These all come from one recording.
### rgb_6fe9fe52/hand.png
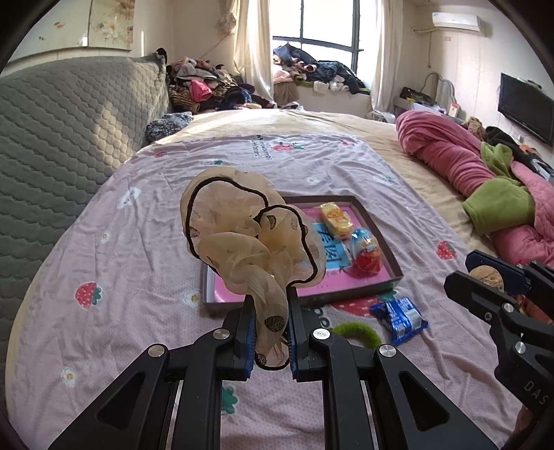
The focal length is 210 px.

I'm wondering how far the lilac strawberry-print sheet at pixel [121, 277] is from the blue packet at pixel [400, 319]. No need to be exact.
446 mm
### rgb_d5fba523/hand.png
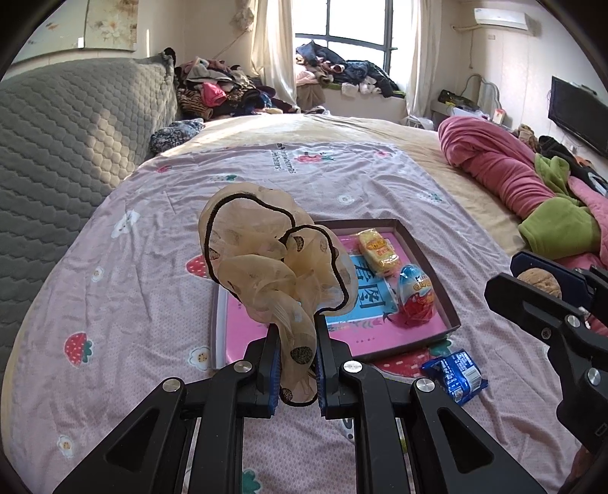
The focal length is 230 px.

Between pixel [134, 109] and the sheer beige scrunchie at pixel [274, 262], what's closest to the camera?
The sheer beige scrunchie at pixel [274, 262]
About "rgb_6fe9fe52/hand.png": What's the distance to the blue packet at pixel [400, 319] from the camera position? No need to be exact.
241 mm
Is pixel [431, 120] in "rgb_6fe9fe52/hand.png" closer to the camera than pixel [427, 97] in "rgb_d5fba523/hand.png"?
Yes
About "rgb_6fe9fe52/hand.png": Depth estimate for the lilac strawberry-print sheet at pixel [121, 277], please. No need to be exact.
301 mm
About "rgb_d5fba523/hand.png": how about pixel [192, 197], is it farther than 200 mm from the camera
Yes
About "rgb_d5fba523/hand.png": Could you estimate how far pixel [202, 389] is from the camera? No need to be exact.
70 mm
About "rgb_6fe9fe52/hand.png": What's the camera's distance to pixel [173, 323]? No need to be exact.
258 mm
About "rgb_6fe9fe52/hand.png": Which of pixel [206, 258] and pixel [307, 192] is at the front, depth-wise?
Pixel [206, 258]
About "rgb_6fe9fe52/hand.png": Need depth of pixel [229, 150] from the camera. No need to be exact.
673 mm
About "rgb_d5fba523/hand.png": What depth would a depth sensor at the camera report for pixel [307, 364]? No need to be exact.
98 mm
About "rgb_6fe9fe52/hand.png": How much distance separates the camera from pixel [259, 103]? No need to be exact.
1825 mm
